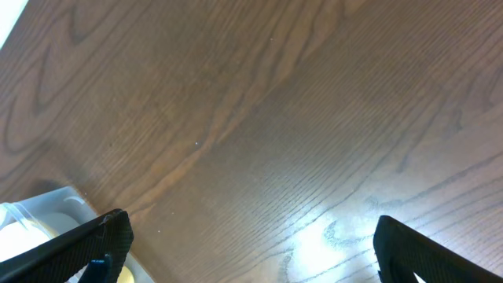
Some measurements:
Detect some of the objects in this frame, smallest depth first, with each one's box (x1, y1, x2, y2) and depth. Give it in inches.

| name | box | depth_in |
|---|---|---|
| clear plastic container | [0, 187, 153, 283] | 13.1 |
| white round object | [0, 222, 50, 262] | 14.7 |
| white round object | [37, 212, 79, 237] | 14.8 |

